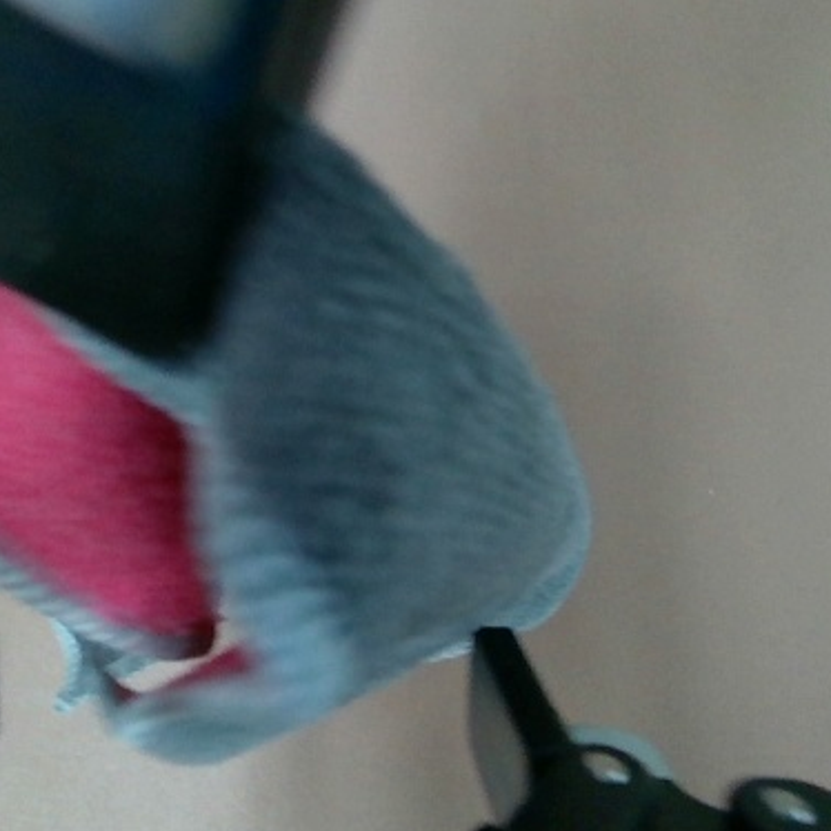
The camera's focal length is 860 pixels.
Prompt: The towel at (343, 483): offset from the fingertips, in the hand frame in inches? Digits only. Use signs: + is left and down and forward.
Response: (-0.7, -1.7, -1.6)

